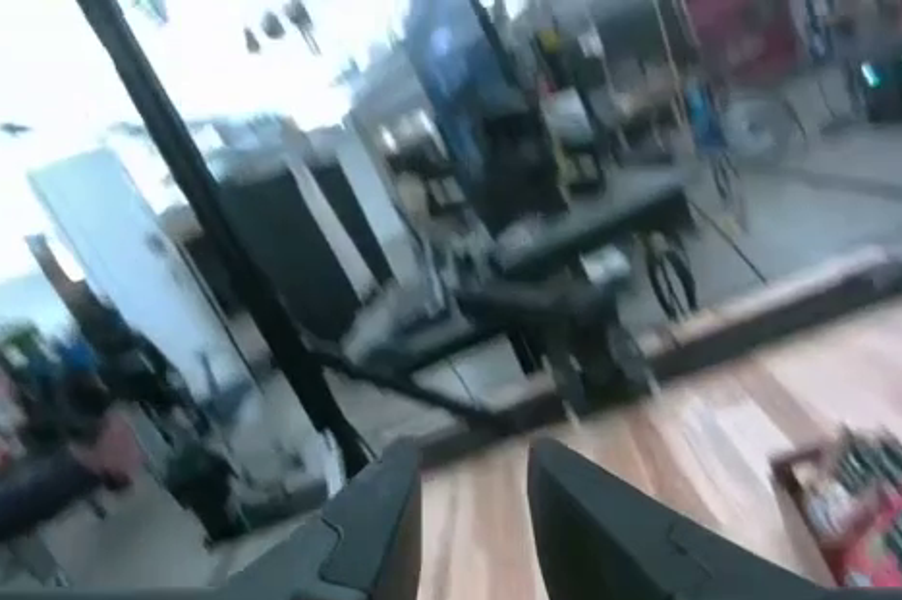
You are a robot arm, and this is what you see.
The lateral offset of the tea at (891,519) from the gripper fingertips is 277 mm right.
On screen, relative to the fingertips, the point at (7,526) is lower.
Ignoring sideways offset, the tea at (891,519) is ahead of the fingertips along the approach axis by 222 mm.
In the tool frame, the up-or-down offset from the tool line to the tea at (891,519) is 172 mm down.
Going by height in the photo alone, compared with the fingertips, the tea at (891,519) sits lower.
